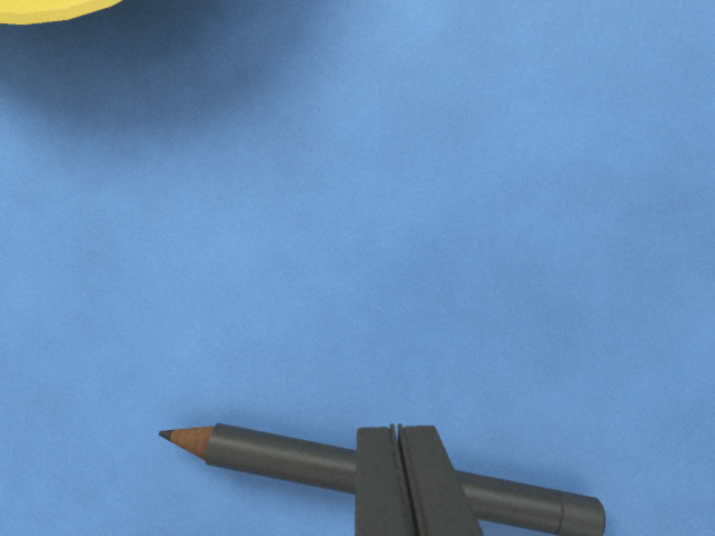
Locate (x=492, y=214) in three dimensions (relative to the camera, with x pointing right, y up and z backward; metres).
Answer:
(0.044, 0.017, -0.179)

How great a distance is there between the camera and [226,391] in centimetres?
18.8

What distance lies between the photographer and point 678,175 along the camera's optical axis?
175mm

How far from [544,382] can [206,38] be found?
0.16 metres

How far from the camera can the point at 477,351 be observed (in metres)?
0.18

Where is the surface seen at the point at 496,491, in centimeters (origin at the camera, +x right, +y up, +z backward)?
(4.4, -7.1, -17.5)

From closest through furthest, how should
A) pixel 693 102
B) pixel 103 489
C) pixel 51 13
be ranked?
pixel 51 13
pixel 693 102
pixel 103 489

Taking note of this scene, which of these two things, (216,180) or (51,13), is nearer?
(51,13)

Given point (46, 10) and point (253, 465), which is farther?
point (253, 465)

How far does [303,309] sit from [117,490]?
9.2 cm

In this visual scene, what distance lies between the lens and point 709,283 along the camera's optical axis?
17.7cm

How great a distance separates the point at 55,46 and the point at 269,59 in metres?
0.07

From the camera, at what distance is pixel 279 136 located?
0.18 metres

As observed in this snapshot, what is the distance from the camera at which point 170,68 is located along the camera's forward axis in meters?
0.18

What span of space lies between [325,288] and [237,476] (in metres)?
0.07

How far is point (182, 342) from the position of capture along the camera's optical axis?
188 millimetres

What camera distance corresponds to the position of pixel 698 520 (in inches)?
7.26
